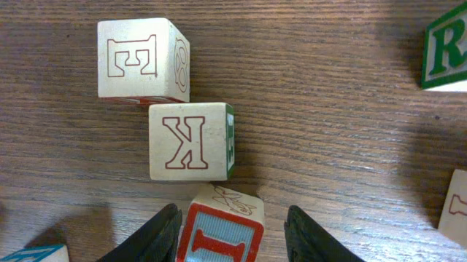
<question>how much do we shift the wrist sideways to center the fingers on the snail-printed cube at (143, 46)
Report lengths in centimeters. Format: JSON Count right as positive.</question>
<answer>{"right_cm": -3.4}</answer>
<question>How should the TCP move vertically in its camera image, up or down, to point straight at the snail-printed cube at (143, 46)? Format: JSON</question>
<answer>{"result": "up"}</answer>
<question>How far should the end effector advance along its axis to be level with the snail-printed cube at (143, 46) (centimeters)? Format: JSON</question>
<answer>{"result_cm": 2.5}</answer>
